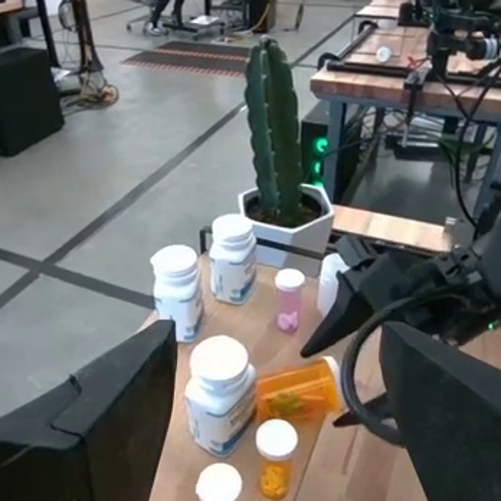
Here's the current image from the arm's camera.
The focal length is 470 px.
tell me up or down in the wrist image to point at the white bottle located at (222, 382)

Needs to go down.

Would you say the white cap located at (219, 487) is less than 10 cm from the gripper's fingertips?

No

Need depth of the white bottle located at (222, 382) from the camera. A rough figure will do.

The camera is 31 cm from the white bottle located at (222, 382).

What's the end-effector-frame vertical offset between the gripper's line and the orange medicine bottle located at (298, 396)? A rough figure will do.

Jog 16 cm down.

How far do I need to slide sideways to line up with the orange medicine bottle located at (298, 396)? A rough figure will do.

For the orange medicine bottle located at (298, 396): 3 cm right.

